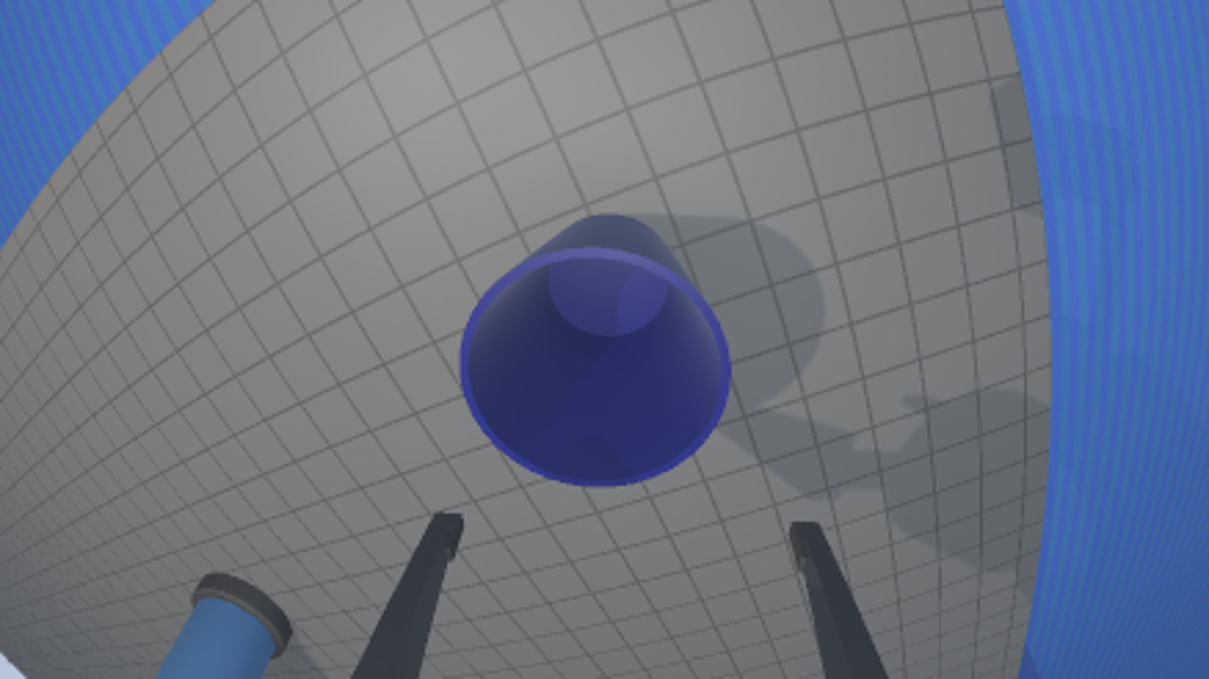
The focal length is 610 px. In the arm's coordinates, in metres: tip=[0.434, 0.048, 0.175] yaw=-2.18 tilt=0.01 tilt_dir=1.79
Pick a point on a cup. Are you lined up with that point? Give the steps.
Cup: pixel (597, 357)
Going straight down, the gripper lands at: (633, 326)
Offset right in the image ≈ -0.015 m
Offset up in the image ≈ -0.008 m
Image right, in the arm's axes = (cos(yaw), sin(yaw)) = (cos(-2.18), sin(-2.18)) = (-0.572, -0.820)
Image up, in the arm's axes = (-sin(yaw), cos(yaw)) = (0.820, -0.572)
Move = offset right · image right + offset up · image up = -0.015 · (-0.572, -0.820) + (-0.008) · (0.820, -0.572) = (0.002, 0.017) m
Target = tip + move = (0.434, 0.048) + (0.002, 0.017) = (0.436, 0.065) m
Length of the move = √(0.002² + 0.017²) = 0.017 m
Lined up (within 0.02 m)? 0.017 < 0.02, so yes
